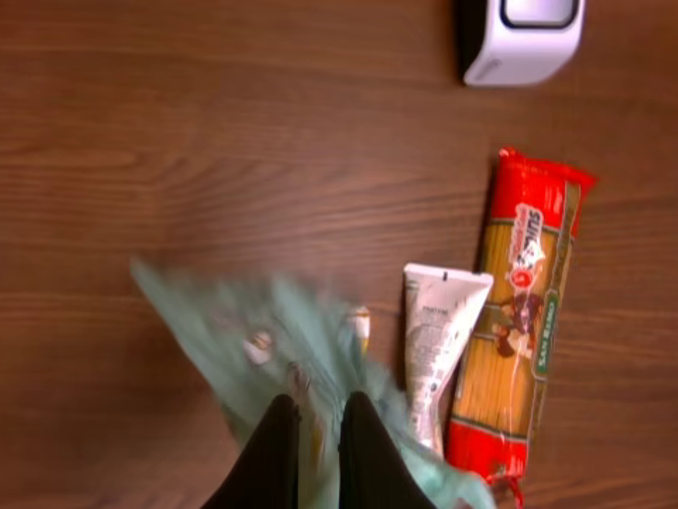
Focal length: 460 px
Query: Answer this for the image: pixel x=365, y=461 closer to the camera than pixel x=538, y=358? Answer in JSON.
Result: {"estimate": true}
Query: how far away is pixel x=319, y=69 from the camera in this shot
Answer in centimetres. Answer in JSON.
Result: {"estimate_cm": 41.9}
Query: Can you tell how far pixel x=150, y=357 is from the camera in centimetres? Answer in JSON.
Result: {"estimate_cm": 37.2}
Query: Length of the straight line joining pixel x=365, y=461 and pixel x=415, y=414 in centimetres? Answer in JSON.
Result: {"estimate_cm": 32.1}
